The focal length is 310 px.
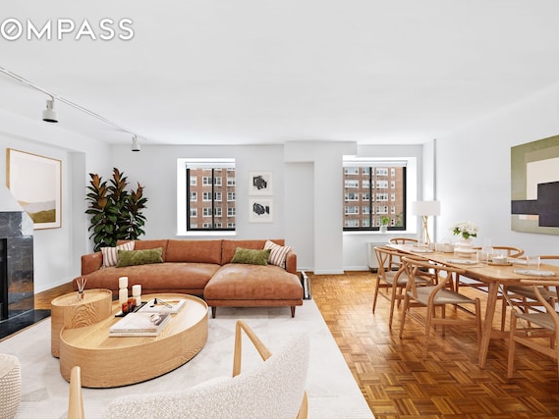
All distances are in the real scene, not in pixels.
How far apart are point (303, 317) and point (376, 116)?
9.88 feet

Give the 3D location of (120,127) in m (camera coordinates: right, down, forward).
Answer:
(-2.56, -1.32, 4.87)

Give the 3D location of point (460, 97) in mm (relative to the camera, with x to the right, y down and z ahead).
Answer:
(2197, -1363, 3794)

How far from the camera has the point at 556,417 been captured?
1970mm

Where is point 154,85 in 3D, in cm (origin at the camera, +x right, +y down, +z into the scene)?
(-135, -134, 329)

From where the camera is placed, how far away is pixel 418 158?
21.8ft

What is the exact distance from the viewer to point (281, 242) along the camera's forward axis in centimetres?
488

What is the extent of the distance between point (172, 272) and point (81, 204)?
115 inches

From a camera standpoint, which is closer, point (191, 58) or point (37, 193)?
point (191, 58)

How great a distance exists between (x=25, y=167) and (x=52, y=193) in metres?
0.67

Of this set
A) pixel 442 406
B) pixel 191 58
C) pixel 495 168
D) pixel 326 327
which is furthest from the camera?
pixel 495 168

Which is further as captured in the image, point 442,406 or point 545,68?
point 545,68

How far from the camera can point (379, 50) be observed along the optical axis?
103 inches

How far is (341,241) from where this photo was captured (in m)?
6.25

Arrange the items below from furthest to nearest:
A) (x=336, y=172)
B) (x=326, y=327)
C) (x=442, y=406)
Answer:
(x=336, y=172)
(x=326, y=327)
(x=442, y=406)

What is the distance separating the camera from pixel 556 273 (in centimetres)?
253

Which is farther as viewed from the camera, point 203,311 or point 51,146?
point 51,146

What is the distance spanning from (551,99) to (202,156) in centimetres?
553

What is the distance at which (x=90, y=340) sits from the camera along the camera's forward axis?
2295mm

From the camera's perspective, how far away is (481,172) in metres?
4.77

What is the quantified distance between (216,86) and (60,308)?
260cm

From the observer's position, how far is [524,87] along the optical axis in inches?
138

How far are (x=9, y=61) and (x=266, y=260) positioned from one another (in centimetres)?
358
